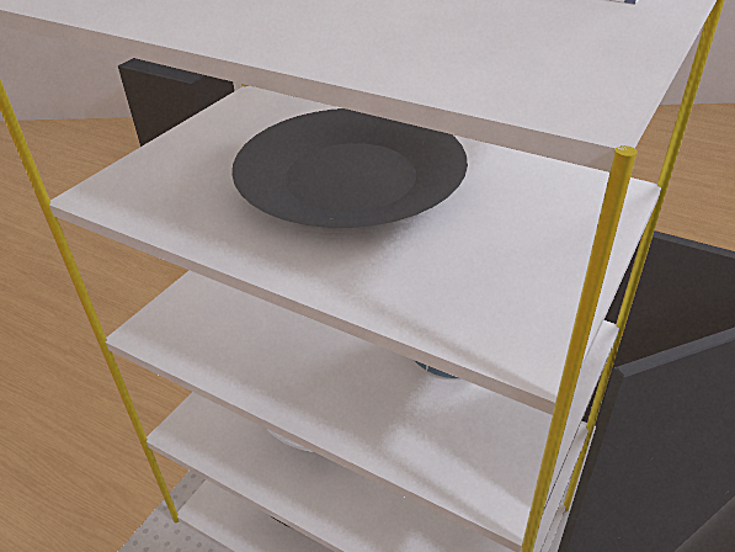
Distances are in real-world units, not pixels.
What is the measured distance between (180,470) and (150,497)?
107 mm

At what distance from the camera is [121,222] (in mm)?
508

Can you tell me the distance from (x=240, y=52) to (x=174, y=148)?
0.884 ft

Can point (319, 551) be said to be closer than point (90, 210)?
No

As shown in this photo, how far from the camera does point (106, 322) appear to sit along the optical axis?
240.7 cm

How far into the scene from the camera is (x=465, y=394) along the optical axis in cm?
56.6

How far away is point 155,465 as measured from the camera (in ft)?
2.49

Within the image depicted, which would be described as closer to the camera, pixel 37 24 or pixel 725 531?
pixel 725 531

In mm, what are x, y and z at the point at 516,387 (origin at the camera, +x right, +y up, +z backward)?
(84, -63, -369)

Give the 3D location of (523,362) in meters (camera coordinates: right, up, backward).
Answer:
(0.092, -0.051, -0.383)

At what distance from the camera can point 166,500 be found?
804 mm

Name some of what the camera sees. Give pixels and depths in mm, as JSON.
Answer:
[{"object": "plate", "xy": [347, 169], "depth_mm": 550}]

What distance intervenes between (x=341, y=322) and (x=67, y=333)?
87.71 inches

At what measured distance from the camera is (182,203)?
1.723 ft

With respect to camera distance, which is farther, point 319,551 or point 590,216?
point 319,551

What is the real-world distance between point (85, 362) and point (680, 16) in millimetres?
2245

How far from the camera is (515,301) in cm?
42.4

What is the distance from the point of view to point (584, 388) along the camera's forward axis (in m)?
0.57
